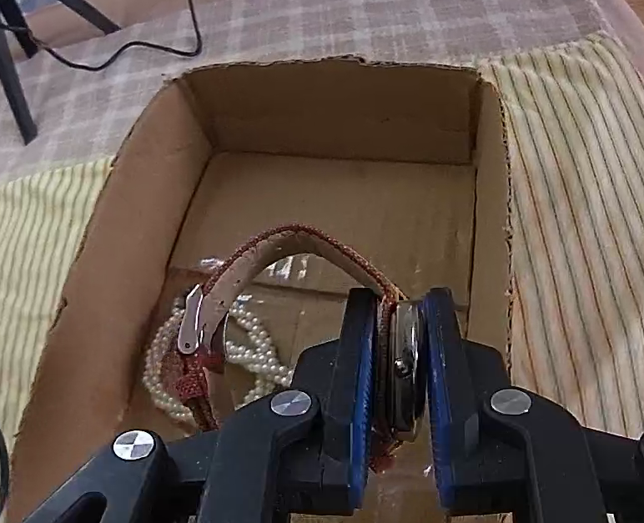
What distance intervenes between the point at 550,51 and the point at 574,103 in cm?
4.7

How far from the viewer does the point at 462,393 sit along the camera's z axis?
0.084 meters

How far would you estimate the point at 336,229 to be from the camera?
0.829ft

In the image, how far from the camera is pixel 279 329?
9.31 inches

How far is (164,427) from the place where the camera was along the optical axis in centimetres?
22.5

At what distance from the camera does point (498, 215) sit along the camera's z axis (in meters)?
0.185

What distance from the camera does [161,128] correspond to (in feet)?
0.809

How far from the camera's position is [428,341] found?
0.349 ft

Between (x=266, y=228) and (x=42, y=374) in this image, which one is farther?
(x=266, y=228)

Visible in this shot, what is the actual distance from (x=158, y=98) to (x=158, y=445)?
0.679 feet

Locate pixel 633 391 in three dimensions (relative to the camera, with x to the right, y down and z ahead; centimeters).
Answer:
(13.0, 6.2, 18.9)

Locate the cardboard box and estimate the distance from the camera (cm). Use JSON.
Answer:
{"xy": [327, 134], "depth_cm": 26.1}

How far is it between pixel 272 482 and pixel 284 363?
16.1cm

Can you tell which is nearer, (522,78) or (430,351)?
(430,351)

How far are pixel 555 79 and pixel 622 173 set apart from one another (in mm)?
75

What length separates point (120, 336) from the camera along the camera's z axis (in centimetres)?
23.0

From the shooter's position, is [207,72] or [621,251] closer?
[621,251]

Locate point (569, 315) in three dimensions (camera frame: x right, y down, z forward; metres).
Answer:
(0.109, 0.028, 0.211)
